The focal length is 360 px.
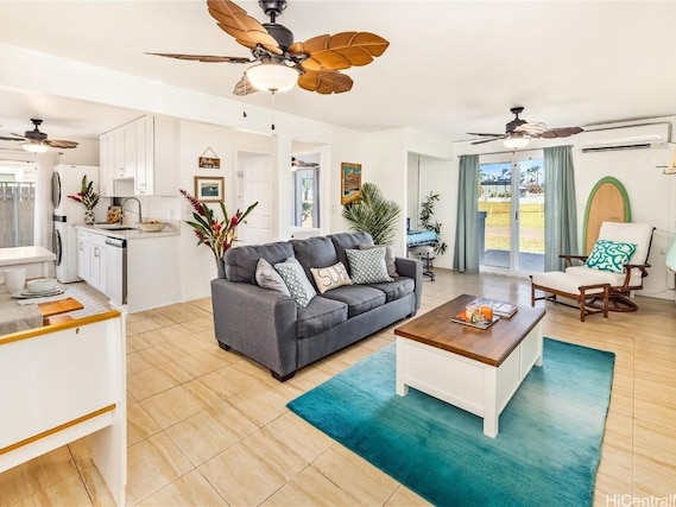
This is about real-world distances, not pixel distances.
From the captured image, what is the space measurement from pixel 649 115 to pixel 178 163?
253 inches

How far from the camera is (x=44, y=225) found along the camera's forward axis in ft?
20.2

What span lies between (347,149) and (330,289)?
3.36 metres

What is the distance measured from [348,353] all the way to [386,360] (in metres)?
0.35

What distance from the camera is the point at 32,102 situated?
4000mm

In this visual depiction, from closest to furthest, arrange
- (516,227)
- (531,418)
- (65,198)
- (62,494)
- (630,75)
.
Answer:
(62,494) → (531,418) → (630,75) → (65,198) → (516,227)

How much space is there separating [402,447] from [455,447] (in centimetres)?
30

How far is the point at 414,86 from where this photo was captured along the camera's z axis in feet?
12.6

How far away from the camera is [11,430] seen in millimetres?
1301

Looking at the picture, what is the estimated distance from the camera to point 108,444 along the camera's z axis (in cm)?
168

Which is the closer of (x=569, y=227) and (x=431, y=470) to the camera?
(x=431, y=470)

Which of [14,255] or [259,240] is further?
[259,240]

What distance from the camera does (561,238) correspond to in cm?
606

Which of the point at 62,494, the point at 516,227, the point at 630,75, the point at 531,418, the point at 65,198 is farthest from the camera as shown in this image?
the point at 516,227

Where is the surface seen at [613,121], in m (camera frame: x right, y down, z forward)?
(4.08, -1.95, 5.57)

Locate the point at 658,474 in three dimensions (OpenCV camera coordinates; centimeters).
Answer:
(160, 110, 189)

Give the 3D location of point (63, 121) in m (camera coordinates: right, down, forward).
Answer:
(-3.87, -1.86, 4.98)

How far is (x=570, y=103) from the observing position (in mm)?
4571

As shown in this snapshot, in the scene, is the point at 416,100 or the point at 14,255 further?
the point at 416,100

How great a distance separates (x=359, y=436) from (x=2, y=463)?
1.61m

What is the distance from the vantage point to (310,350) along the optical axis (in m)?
2.84

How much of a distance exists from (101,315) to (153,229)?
3633mm

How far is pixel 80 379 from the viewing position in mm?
1458
